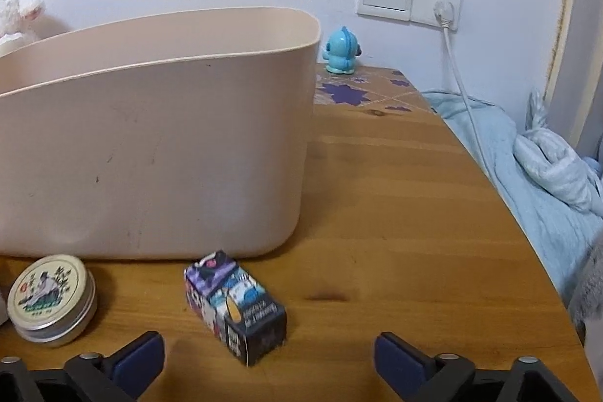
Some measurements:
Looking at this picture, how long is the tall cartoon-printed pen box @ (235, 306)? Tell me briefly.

Roughly 5.6 cm.

